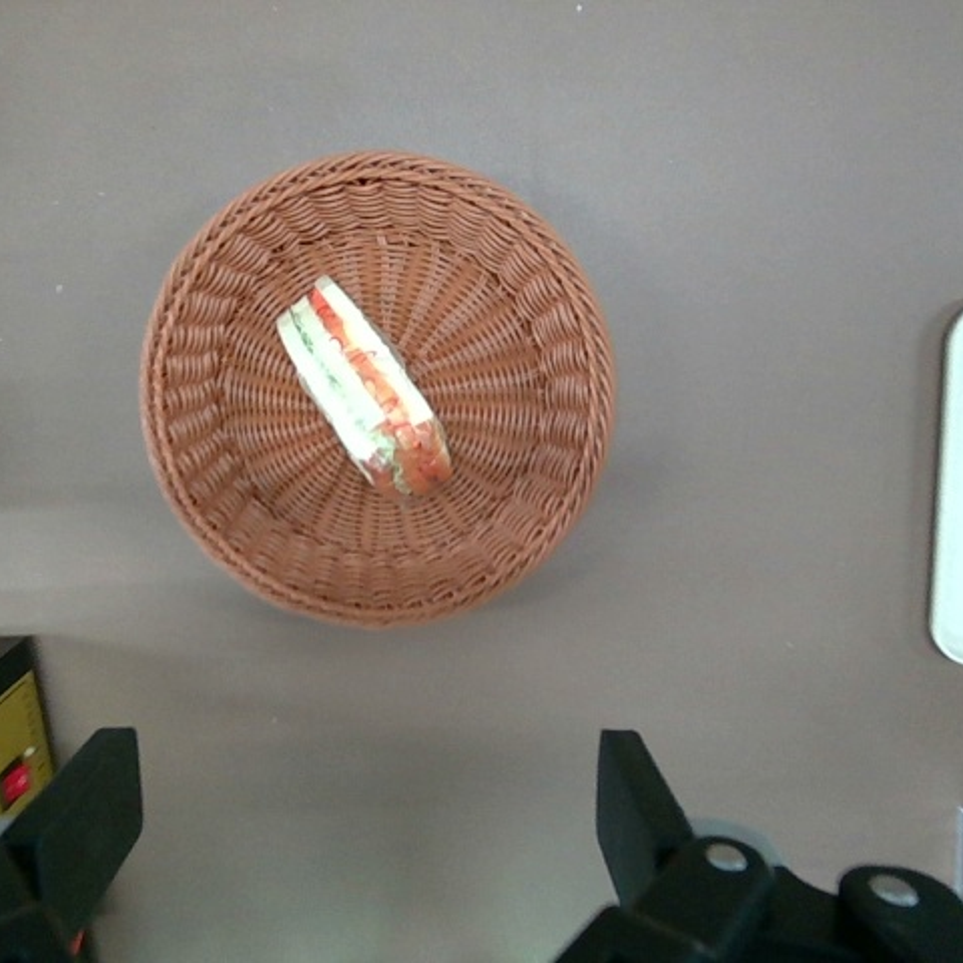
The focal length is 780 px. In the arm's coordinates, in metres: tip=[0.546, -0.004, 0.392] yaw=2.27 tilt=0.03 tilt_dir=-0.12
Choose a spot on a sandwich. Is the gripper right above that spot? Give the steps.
Sandwich: at (364, 390)
Spot straight below the gripper: (422, 481)
Error right in the image ≈ -0.030 m
Error up in the image ≈ 0.058 m
Image right, in the arm's axes = (cos(yaw), sin(yaw)) = (cos(2.27), sin(2.27)) = (-0.644, 0.765)
Image up, in the arm's axes = (-sin(yaw), cos(yaw)) = (-0.765, -0.644)
Move = error right * image right + error up * image up = -0.030 * (-0.644, 0.765) + 0.058 * (-0.765, -0.644) = (-0.025, -0.060) m
Goal = tip + move = (0.546, -0.004) + (-0.025, -0.060) = (0.521, -0.064) m
Distance to move = sqrt((-0.025)^2 + (-0.060)^2) = 0.065 m
Lined up (within 0.02 m)? 0.065 >= 0.02, so no
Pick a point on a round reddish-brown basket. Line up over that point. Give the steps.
Round reddish-brown basket: at (217, 522)
Spot straight below the gripper: (422, 481)
Error right in the image ≈ -0.134 m
Error up in the image ≈ -0.030 m
Image right, in the arm's axes = (cos(yaw), sin(yaw)) = (cos(2.27), sin(2.27)) = (-0.644, 0.765)
Image up, in the arm's axes = (-sin(yaw), cos(yaw)) = (-0.765, -0.644)
Move = error right * image right + error up * image up = -0.134 * (-0.644, 0.765) + (-0.030) * (-0.765, -0.644) = (0.109, -0.083) m
Goal = tip + move = (0.546, -0.004) + (0.109, -0.083) = (0.655, -0.087) m
Distance to move = sqrt(0.109^2 + (-0.083)^2) = 0.137 m
Lined up before the move (within 0.02 m)? 0.137 >= 0.02, so no
